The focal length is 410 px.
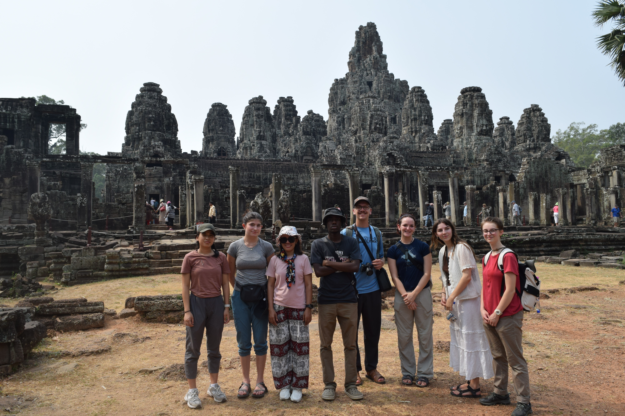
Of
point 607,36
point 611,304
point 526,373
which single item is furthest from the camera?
point 607,36

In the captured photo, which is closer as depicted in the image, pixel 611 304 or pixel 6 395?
pixel 6 395

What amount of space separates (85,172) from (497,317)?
70.2 ft

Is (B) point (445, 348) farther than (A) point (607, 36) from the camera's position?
No

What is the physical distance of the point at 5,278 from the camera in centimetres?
1212

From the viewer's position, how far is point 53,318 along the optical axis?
6.28 meters

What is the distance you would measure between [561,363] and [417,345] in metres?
1.57

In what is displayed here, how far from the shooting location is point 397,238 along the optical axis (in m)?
15.6

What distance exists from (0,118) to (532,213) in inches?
1371

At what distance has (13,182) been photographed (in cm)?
2564

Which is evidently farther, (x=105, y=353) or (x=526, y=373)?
(x=105, y=353)

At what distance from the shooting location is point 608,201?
24.2m

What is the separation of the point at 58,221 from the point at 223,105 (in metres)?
24.6

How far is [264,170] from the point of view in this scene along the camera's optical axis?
1200 inches

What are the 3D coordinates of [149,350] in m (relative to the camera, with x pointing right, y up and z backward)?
(-2.09, -1.83, -5.32)

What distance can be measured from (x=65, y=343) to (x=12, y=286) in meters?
5.63

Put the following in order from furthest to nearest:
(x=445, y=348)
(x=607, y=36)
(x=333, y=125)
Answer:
(x=333, y=125) > (x=607, y=36) > (x=445, y=348)

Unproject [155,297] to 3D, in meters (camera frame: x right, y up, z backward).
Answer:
(-2.56, -1.47, -6.76)

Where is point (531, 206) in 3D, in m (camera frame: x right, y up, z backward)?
(13.14, 0.09, -24.81)

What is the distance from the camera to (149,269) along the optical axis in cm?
1116

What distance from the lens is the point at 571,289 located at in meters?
8.80

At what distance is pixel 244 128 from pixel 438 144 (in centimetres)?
1861

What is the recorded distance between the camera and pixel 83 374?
14.7ft
